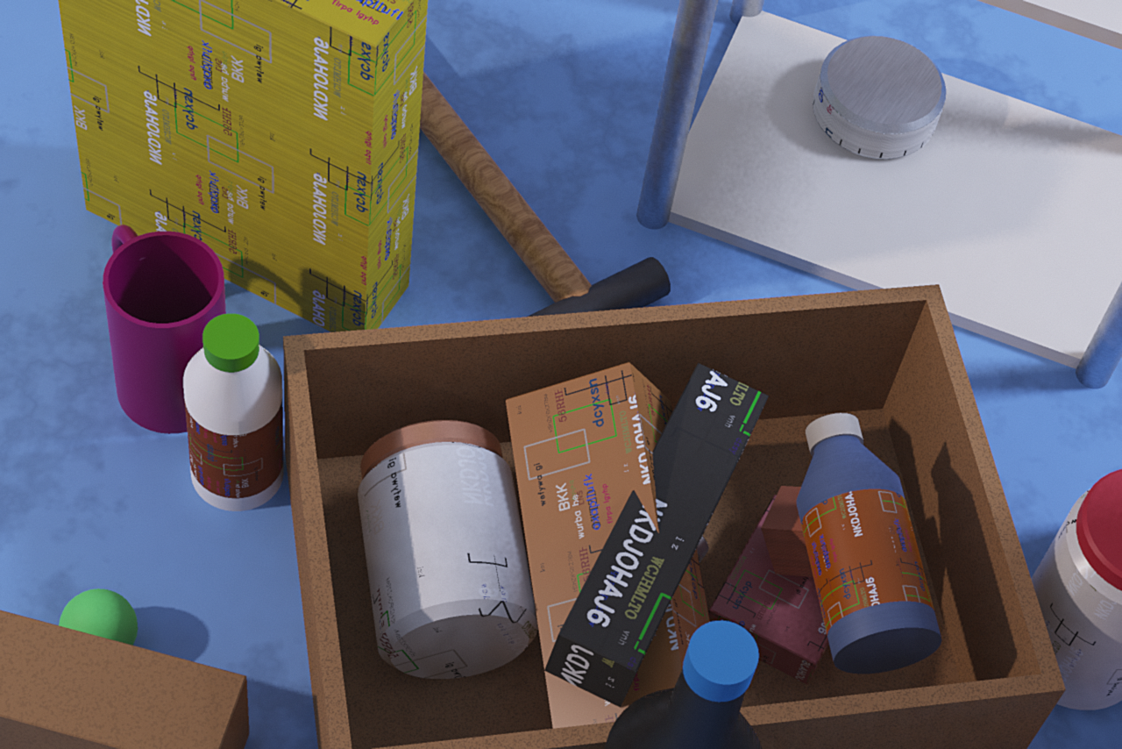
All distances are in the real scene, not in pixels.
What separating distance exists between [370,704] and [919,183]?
1.706 feet

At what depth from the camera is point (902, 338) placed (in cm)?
131.1

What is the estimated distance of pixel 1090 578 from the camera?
1175mm

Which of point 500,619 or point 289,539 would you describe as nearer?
point 500,619

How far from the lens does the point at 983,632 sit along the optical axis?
48.55 inches

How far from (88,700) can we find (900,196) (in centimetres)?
63.4

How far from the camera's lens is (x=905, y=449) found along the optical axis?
4.393ft

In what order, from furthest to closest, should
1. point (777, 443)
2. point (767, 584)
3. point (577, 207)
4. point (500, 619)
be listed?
point (577, 207) → point (777, 443) → point (767, 584) → point (500, 619)

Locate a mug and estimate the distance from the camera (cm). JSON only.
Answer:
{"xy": [159, 295], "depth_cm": 131.1}

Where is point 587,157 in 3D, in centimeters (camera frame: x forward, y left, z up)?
(146.9, -1.8, 14.4)

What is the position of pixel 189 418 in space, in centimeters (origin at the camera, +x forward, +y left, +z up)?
(123.6, 20.7, -2.5)

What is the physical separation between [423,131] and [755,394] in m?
0.33

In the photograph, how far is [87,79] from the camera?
1291 millimetres

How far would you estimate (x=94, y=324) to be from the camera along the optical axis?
1.36 metres

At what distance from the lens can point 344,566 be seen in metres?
1.28

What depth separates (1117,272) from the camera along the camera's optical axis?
1.44 meters

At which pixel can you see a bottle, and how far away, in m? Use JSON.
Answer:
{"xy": [863, 553], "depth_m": 1.163}

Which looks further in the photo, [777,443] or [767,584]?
[777,443]

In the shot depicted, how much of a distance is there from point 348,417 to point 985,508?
1.201ft
